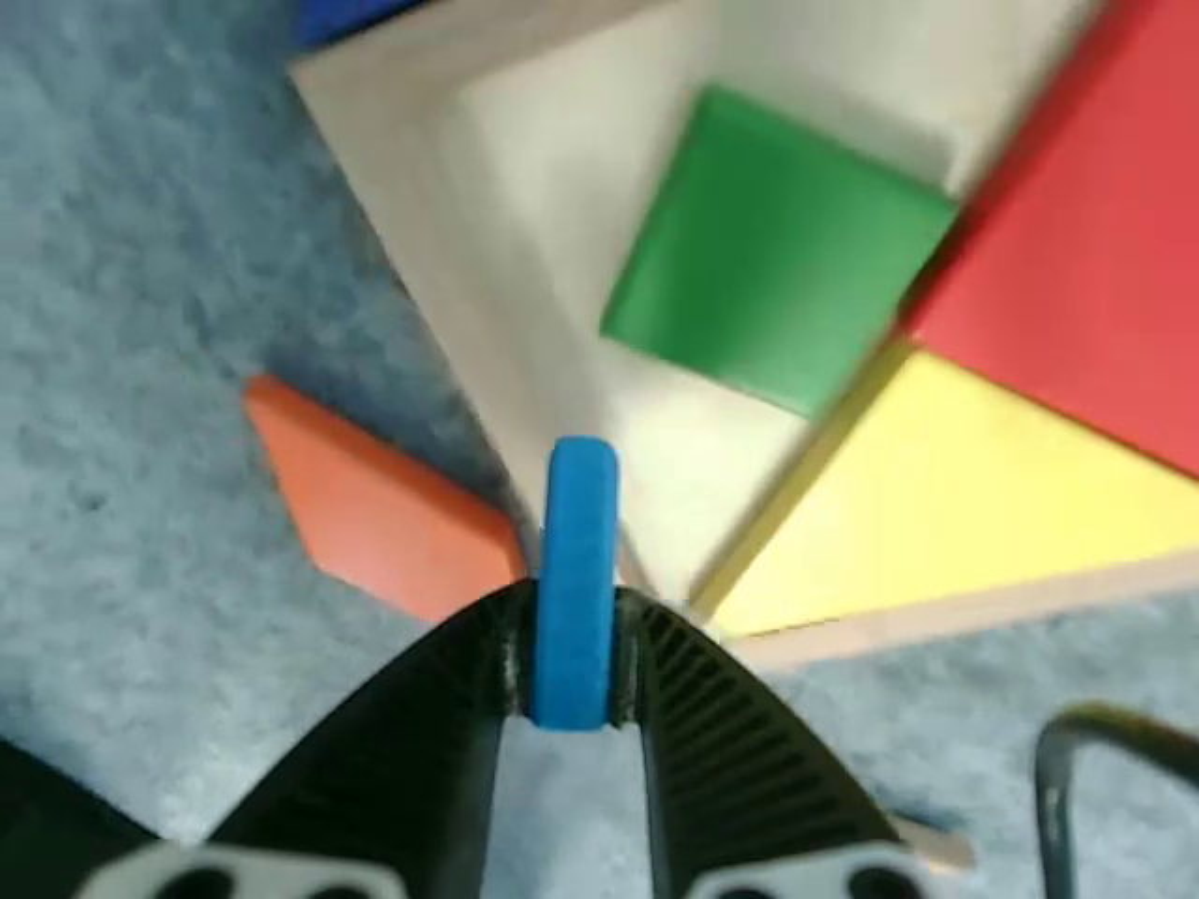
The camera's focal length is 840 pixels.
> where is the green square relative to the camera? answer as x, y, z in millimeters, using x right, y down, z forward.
[21, -26, 114]
